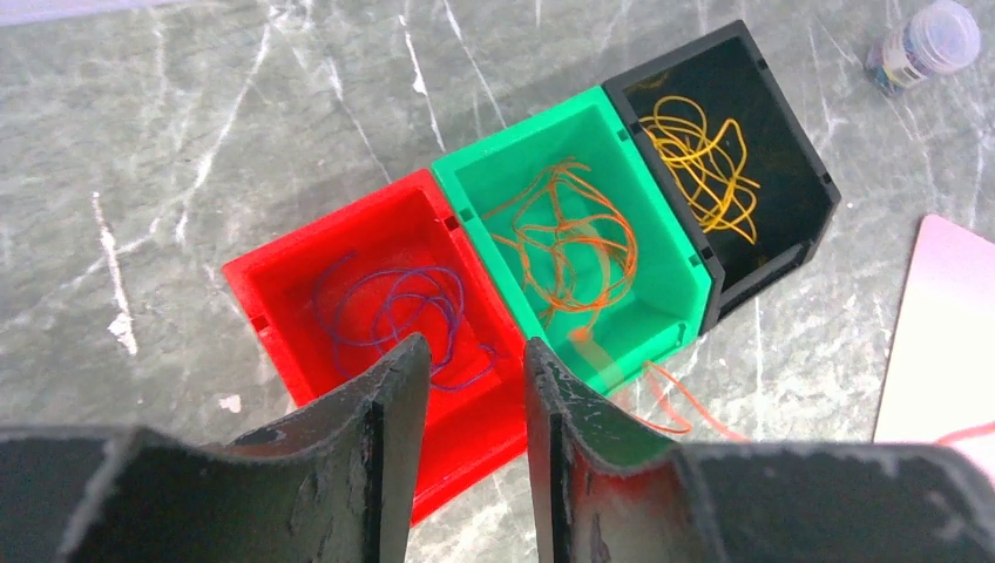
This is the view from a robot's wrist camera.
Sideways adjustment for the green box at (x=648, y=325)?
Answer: 11.0 centimeters right.
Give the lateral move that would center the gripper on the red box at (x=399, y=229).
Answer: 5.9 centimeters left.
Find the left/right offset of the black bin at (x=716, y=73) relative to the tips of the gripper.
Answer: 16.3 centimeters right.
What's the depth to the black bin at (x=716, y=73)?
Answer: 36.5 centimeters.
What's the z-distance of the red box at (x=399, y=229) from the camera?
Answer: 33.4 centimeters.
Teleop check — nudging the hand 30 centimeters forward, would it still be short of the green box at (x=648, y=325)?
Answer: No.
